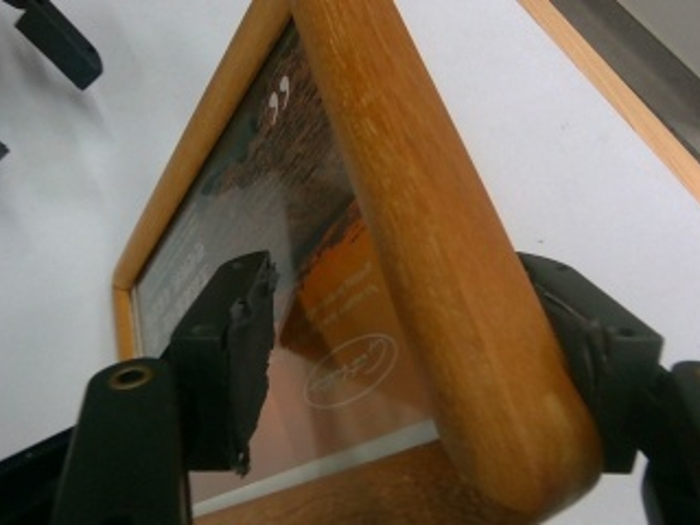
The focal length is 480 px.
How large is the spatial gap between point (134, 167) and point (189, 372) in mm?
212

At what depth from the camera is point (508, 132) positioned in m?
0.31

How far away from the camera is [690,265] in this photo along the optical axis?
0.958 feet

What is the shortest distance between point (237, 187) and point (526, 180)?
0.724 feet

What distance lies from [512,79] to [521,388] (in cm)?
32.5

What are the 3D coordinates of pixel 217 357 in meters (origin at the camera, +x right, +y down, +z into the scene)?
(-0.019, 0.014, 0.070)

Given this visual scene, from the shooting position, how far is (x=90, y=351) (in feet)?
0.68

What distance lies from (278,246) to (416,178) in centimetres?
4.4

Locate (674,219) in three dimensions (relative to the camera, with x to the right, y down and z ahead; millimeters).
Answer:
(212, -28, 307)

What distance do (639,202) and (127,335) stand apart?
311mm

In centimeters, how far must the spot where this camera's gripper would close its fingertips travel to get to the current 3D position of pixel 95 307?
16.3

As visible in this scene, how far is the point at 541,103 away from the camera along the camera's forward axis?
1.087 feet

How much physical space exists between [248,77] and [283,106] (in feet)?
0.07

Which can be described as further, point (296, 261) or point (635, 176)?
point (635, 176)

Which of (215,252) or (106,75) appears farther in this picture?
(106,75)

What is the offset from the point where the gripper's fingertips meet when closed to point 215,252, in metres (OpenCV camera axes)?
(-0.051, -0.009, 0.034)

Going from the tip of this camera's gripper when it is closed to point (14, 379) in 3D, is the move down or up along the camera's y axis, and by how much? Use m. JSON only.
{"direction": "down", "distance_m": 0.042}

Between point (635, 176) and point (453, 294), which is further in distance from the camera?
point (635, 176)

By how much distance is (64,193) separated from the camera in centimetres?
23.6

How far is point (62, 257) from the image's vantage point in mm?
223

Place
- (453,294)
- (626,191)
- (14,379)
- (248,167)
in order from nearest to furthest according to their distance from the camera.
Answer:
1. (453,294)
2. (248,167)
3. (14,379)
4. (626,191)

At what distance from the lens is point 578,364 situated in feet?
0.23

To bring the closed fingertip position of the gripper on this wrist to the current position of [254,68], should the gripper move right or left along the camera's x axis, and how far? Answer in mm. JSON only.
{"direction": "left", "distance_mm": 32}

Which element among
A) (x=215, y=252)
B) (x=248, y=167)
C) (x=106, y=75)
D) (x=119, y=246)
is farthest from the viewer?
(x=106, y=75)

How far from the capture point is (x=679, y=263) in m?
0.29

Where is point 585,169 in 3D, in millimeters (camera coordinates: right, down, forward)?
(155, -61, 311)

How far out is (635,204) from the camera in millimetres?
306
